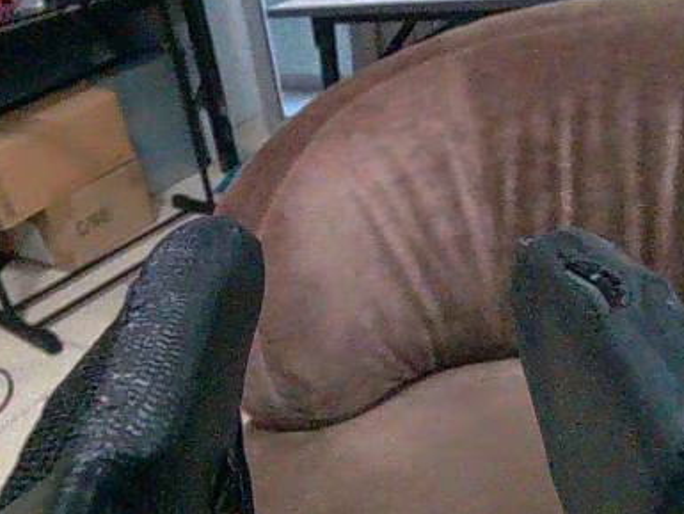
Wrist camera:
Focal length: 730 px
The spot at pixel x=661, y=370 — depth? Reply in plain English. 2.6 in, roughly.
Could you estimate how far the spot at pixel x=553, y=287 is from the camera? Reply in plain English. The spot at pixel x=553, y=287 sits about 3.4 in away.
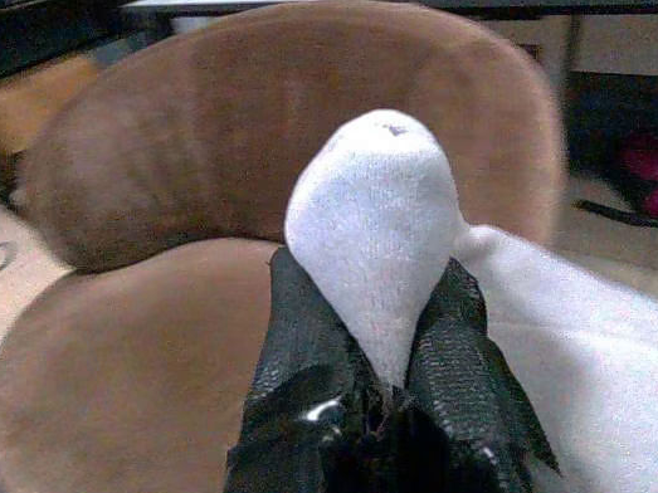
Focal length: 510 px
The spot at pixel x=424, y=243 — depth? Reply in plain English. 2.7 in, roughly.
Could you estimate how far the spot at pixel x=245, y=219 is from the camera? Reply in plain English. The spot at pixel x=245, y=219 sits about 34.3 in away.
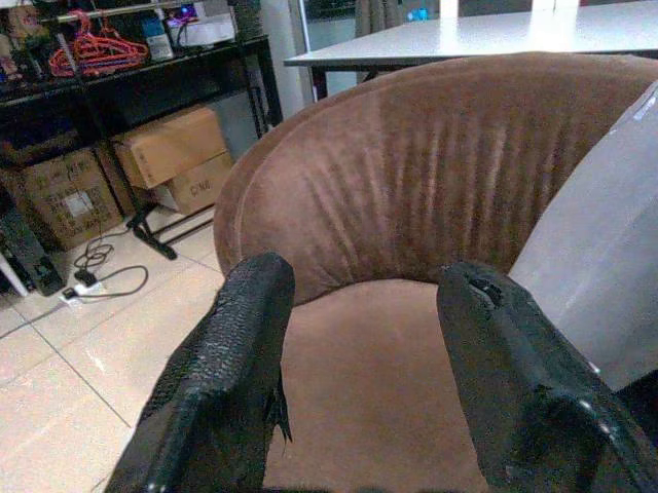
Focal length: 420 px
The spot at pixel x=386, y=424 — depth? Reply in plain English. 19.7 in, roughly.
Could you estimate how far the spot at pixel x=479, y=288 is from the camera? Reply in plain English. The spot at pixel x=479, y=288 sits about 3.1 in away.
